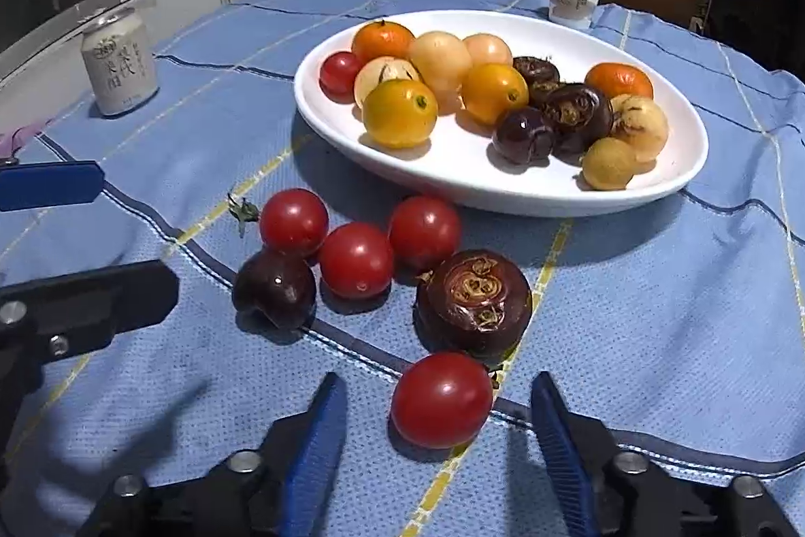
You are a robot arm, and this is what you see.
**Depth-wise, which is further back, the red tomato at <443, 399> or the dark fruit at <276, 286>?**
the dark fruit

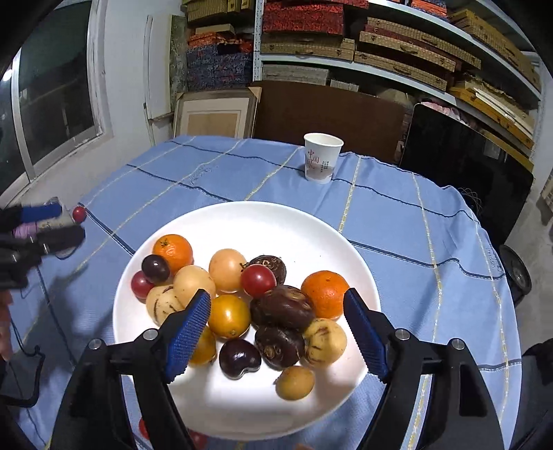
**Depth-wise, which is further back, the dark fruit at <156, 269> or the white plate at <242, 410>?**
the dark fruit

